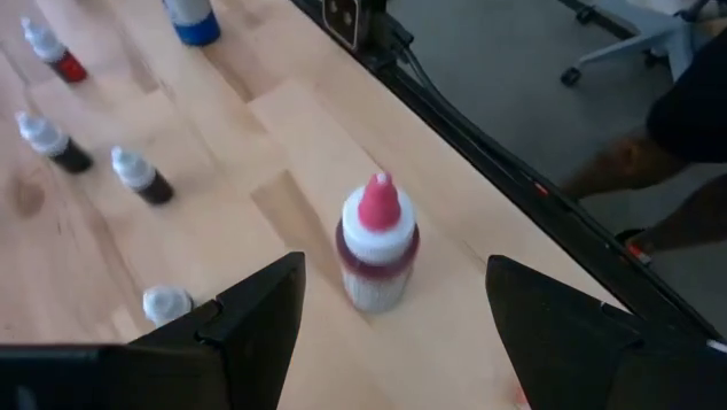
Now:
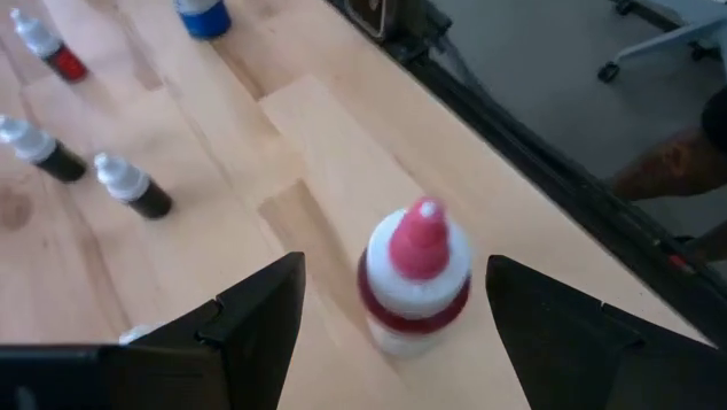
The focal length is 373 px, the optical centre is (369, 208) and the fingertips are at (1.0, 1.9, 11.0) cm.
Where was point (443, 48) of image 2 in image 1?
[407, 59]
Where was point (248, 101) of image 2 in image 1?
[238, 103]
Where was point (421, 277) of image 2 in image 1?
[380, 229]
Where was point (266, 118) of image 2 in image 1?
[255, 118]
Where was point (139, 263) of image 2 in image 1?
[146, 244]
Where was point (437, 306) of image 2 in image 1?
[394, 252]
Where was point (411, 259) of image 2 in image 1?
[373, 216]
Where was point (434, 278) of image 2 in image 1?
[390, 230]
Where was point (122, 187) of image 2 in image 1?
[134, 176]
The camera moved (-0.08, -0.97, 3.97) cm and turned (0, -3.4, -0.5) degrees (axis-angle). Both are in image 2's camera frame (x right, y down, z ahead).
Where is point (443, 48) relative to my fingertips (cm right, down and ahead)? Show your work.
Match in image 1: (407, 59)
Lens distortion: small
Corrected for the turn = (407, 59) rotated by (0, 3.4, 0.5) degrees = (431, 58)
Disparity in x = 431 − 443 = -12 px
Pixels from centre = 431 − 369 = 62 px
Depth = (focal length × move right − pixels from centre × move ahead) ÷ disparity = (373 × (-0.08) − 62 × 3.97) ÷ (-12) = (-29.84 − 246.14) ÷ (-12) = -275.98 ÷ (-12) = 23.0 cm
Right of the camera = (x − centre x) × depth ÷ focal length = (443 − 369) × 23.0 ÷ 373 = 4.6 cm
Down from the camera = (y − centre y) × depth ÷ focal length = (48 − 208) × 23.0 ÷ 373 = -9.9 cm
From the fingertips = (right, down, depth) − fingertips = (4.6, -9.9, 23.0) − (1.0, 1.9, 11.0) = (3.6, -11.8, 12.0) cm
If I closed now, would that point be between the fingertips? no
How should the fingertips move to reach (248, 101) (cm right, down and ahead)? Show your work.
Match in image 1: (238, 103)
Lens distortion: small
Corrected for the turn = (238, 103) rotated by (0, 3.4, 0.5) degrees = (263, 104)
Disparity in x = 263 − 248 = 15 px
Pixels from centre = 263 − 369 = -106 px
Depth = (focal length × move right − pixels from centre × move ahead) ÷ disparity = (373 × (-0.08) − (-106) × 3.97) ÷ 15 = (-29.84 − (-420.82)) ÷ 15 = 390.98 ÷ 15 = 26.1 cm
Right of the camera = (x − centre x) × depth ÷ focal length = (248 − 369) × 26.1 ÷ 373 = -8.5 cm
Down from the camera = (y − centre y) × depth ÷ focal length = (101 − 208) × 26.1 ÷ 373 = -7.5 cm
From the fingertips = (right, down, depth) − fingertips = (-8.5, -7.5, 26.1) − (1.0, 1.9, 11.0) = (-9.5, -9.4, 15.1) cm
If I closed now, would that point be between the fingertips? no
